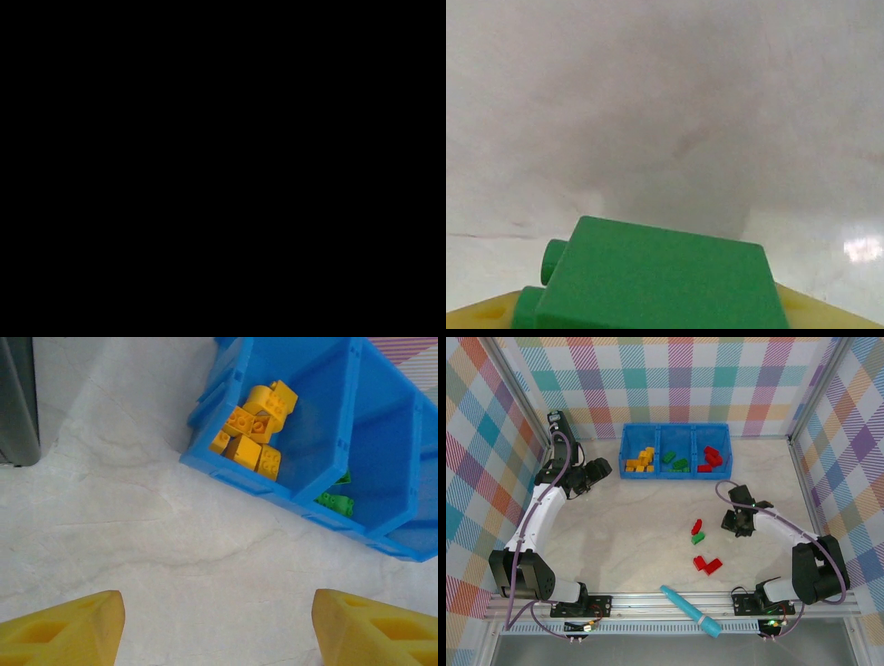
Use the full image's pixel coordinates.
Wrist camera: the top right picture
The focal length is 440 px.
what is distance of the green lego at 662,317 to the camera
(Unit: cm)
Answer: 6.7
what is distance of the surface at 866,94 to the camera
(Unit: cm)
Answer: 11.0
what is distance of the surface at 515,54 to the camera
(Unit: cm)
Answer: 11.3
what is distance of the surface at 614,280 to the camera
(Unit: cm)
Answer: 7.4
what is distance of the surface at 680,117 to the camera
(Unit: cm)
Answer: 11.4
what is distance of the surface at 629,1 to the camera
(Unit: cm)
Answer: 10.8
